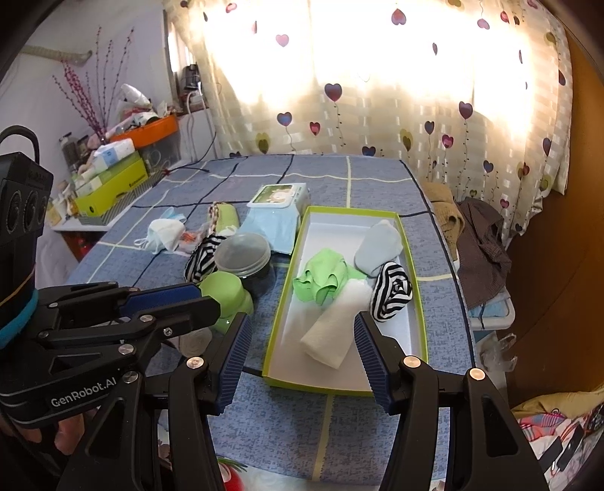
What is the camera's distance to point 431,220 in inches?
14.64

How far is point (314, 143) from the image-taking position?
0.704 meters

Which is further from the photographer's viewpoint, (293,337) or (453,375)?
(293,337)

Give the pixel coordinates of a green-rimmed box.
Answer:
[282,302]

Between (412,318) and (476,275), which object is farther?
(476,275)

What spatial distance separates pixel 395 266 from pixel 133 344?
26.2 centimetres

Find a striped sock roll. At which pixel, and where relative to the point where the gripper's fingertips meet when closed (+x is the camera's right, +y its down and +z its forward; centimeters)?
[390,291], offset (9.8, 0.1, 11.3)

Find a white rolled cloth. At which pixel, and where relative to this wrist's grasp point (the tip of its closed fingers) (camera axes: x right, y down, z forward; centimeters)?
(335,328), offset (3.4, 3.6, 9.8)

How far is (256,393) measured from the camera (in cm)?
20.2

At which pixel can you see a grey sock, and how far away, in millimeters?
(377,241), 288 millimeters

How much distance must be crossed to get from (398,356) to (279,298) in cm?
22.4

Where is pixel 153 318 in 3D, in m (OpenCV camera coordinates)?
(-0.074, 0.031, 0.096)

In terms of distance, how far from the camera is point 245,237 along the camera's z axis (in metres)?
0.293

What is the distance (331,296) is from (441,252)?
0.644 feet

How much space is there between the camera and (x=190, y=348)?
0.709 feet

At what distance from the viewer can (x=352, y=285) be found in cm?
25.8

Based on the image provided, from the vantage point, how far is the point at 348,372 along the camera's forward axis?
0.213 metres

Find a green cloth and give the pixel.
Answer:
(321, 281)

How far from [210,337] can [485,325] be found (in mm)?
778

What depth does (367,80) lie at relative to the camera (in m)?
0.524

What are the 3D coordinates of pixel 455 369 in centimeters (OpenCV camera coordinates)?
(16.9, 12.4, 19.2)
